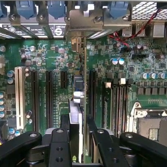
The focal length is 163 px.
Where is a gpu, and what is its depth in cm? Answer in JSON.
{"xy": [79, 93], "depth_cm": 14.6}
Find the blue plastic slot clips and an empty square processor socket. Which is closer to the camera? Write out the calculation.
Blue plastic slot clips: at (25, 9), depth: about 10.3 cm
Empty square processor socket: at (153, 123), depth: about 23.9 cm
Depths: 10.3 < 23.9
Answer: blue plastic slot clips
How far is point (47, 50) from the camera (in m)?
0.227
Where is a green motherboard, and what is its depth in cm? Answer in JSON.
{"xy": [126, 58], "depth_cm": 23.1}
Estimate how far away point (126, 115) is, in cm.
23.5
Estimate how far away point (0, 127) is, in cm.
21.5
